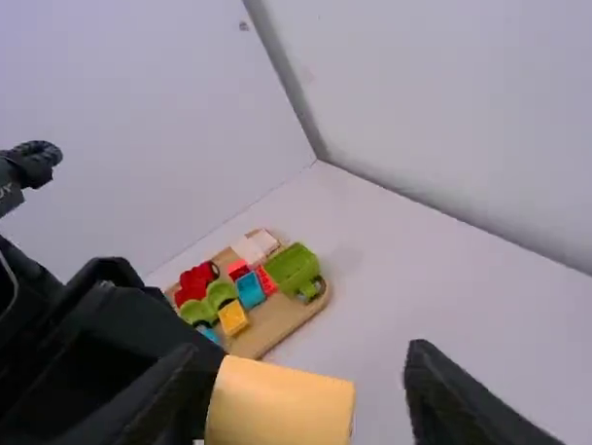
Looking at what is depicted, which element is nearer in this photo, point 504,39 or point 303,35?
point 504,39

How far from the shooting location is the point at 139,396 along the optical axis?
0.067 metres

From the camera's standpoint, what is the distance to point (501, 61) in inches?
13.55

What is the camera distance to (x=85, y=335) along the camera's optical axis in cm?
11.7

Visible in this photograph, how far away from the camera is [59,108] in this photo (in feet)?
2.000

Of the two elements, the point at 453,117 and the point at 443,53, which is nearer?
the point at 443,53

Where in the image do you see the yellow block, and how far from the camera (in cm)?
(280, 413), 8.3 cm

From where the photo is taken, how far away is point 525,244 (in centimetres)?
45.4

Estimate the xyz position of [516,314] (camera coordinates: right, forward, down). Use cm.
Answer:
(21.6, 36.7, 9.0)

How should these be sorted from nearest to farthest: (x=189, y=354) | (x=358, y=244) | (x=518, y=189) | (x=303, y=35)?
(x=189, y=354), (x=518, y=189), (x=358, y=244), (x=303, y=35)

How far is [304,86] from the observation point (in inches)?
29.11

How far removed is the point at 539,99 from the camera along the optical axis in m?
0.332

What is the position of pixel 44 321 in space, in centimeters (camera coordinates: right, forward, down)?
(-8.5, 12.9, 3.4)

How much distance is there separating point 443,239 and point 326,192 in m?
0.279

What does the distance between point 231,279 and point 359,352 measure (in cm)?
25.9

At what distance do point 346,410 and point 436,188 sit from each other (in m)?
0.518

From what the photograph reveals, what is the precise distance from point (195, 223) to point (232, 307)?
296 millimetres

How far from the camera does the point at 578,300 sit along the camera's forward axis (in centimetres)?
35.1
